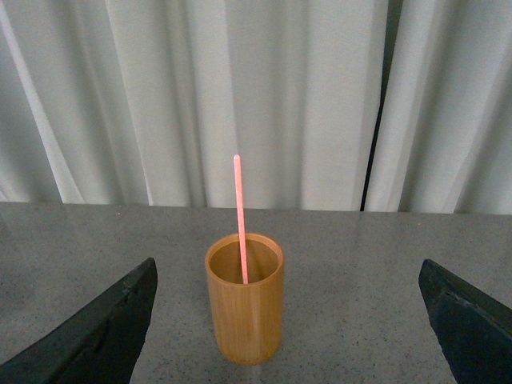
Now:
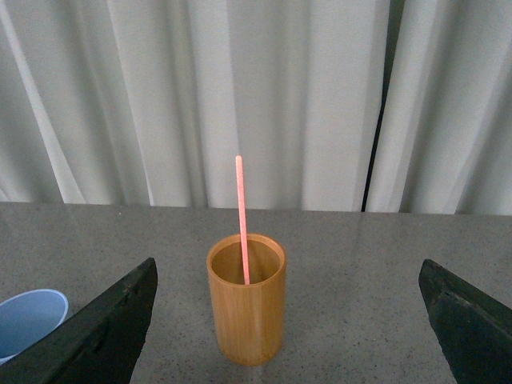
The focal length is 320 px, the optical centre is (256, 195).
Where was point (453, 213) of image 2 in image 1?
[452, 212]
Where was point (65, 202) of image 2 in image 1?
[63, 201]
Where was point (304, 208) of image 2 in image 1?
[303, 207]
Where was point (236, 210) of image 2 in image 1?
[234, 209]
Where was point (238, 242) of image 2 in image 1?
[237, 242]
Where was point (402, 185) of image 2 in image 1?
[401, 184]
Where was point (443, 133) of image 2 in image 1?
[442, 132]
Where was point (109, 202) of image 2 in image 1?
[108, 201]
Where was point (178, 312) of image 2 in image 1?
[177, 312]
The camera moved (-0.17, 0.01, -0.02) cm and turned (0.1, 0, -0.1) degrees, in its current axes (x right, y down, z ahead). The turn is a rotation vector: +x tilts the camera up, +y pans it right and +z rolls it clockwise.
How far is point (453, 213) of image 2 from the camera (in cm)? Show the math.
Match in image 1: (452, 212)
Lens distortion: small
Without the rotation = (452, 212) rotated by (-0.1, 0, 0.1) degrees = (452, 213)
Disparity in x = 452 - 453 = -1 px, too small to triangulate
Estimated depth ≈ 62.8 cm
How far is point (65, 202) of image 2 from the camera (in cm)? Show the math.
Match in image 1: (63, 201)
Lens distortion: small
Without the rotation = (63, 201) rotated by (-0.1, 0, 0.1) degrees = (63, 201)
Disparity in x = 63 - 65 = -2 px, too small to triangulate
Estimated depth ≈ 67.8 cm
